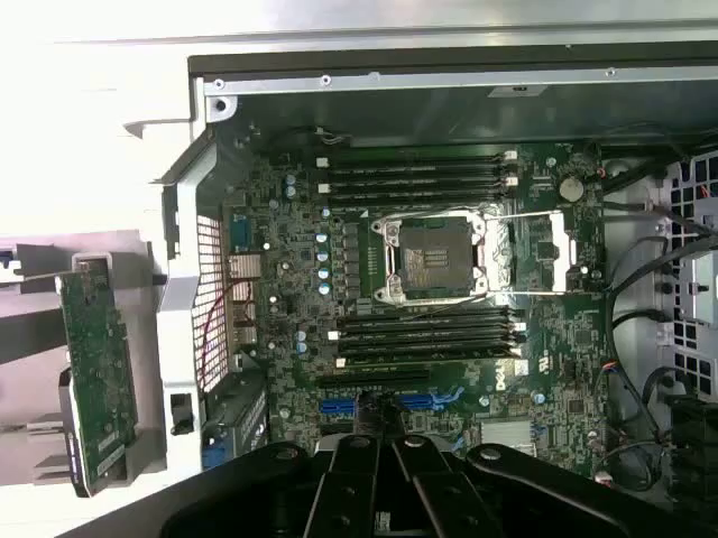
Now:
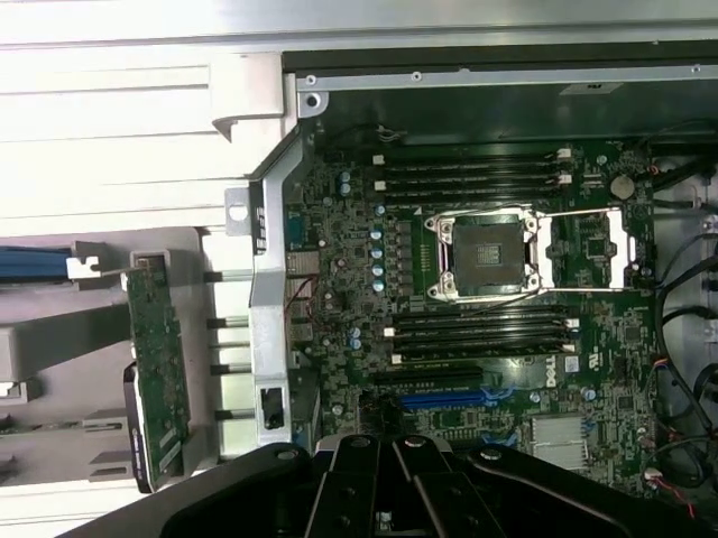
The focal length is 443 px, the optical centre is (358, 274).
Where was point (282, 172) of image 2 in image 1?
[196, 176]
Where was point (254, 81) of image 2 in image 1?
[161, 85]
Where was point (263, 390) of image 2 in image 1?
[172, 395]
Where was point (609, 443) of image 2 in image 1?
[560, 446]
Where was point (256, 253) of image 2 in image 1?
[172, 258]
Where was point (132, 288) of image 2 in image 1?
[67, 292]
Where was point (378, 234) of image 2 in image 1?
[324, 237]
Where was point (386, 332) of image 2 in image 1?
[330, 335]
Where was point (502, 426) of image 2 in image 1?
[451, 429]
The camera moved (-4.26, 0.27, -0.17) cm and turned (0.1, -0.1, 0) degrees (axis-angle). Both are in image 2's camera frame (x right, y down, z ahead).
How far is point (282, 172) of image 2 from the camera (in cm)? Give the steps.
Same point in image 1: (196, 176)
Lens distortion: small
Without the rotation = (196, 176) rotated by (-0.1, 0.1, 0) degrees = (197, 177)
Parallax in x = 197 − 282 = -85 px
Pixels from centre = 197 − 358 = -161 px
Depth = (focal length × move right − pixels from centre × move ahead) ÷ parallax = (443 × (-4.26) − (-161) × (-0.17)) ÷ (-85) = (-1887.18 − 27.37) ÷ (-85) = -1914.55 ÷ (-85) = 22.5 cm
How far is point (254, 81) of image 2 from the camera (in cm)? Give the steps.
Same point in image 1: (161, 85)
Lens distortion: small
Without the rotation = (161, 85) rotated by (-0.1, 0.1, 0) degrees = (162, 86)
Parallax in x = 162 − 254 = -92 px
Pixels from centre = 162 − 358 = -196 px
Depth = (focal length × move right − pixels from centre × move ahead) ÷ parallax = (443 × (-4.26) − (-196) × (-0.17)) ÷ (-92) = (-1887.18 − 33.32) ÷ (-92) = -1920.5 ÷ (-92) = 20.9 cm
